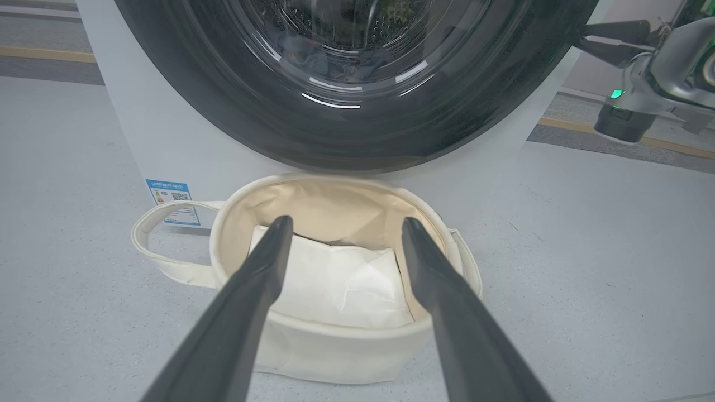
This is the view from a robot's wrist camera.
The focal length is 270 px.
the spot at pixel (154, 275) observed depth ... 0.482 m
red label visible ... 0
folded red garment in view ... 0
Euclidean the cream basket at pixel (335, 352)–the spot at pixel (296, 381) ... 0.150 m
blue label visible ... 1
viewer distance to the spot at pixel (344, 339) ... 0.255 m
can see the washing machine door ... 1
